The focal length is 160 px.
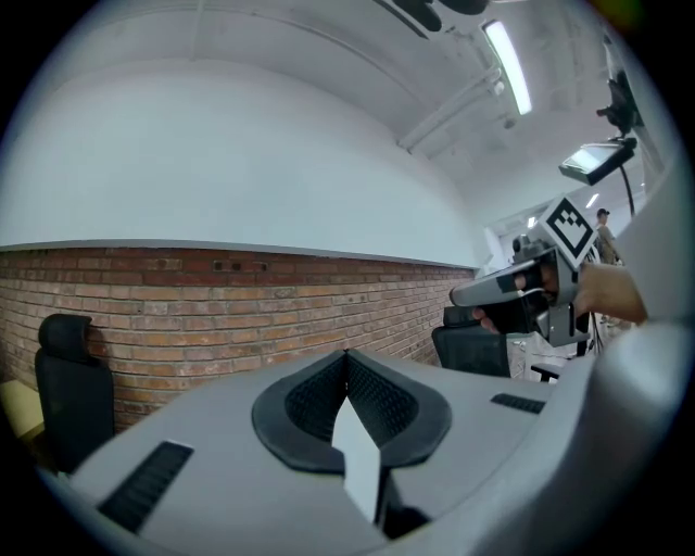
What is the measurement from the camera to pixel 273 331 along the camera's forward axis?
659mm

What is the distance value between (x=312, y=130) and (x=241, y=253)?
0.884 metres

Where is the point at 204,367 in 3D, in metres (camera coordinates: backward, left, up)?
(-0.473, 0.551, -0.363)

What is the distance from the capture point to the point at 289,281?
2.453ft

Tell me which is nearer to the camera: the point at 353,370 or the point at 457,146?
the point at 353,370

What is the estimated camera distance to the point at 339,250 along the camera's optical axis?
767 millimetres

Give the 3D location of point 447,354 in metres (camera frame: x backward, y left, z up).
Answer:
(-0.928, -0.682, -0.531)

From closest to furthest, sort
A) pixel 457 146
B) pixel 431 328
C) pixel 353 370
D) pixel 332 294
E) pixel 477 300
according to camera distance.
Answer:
1. pixel 353 370
2. pixel 477 300
3. pixel 332 294
4. pixel 431 328
5. pixel 457 146

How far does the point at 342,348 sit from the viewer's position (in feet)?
2.698

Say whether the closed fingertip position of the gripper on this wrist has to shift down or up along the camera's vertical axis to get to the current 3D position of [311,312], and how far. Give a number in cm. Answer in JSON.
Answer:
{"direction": "down", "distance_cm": 12.7}

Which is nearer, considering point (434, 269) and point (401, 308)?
point (401, 308)

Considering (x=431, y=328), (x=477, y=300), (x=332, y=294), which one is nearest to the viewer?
(x=477, y=300)

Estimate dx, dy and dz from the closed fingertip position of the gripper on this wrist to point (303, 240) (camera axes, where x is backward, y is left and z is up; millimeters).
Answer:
(-562, 185, 200)

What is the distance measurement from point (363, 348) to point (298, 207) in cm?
81.1

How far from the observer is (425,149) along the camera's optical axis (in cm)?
195.6

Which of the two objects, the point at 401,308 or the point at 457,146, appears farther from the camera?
the point at 457,146

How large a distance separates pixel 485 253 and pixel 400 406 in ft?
11.241

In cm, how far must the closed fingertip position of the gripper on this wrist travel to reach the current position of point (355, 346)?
83.5

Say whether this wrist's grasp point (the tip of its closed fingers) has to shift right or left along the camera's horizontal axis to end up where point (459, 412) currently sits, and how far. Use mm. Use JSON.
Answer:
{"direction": "right", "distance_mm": 36}

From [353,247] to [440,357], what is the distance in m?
0.934

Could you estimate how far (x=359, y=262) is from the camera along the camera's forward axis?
3.304ft

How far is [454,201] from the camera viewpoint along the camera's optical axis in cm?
225.0

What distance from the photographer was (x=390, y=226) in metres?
1.039

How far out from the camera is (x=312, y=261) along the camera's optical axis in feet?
2.729

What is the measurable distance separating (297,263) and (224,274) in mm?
333

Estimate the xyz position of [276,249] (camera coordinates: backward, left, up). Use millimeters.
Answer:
(-639, 284, 107)

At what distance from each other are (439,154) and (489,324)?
3008 mm
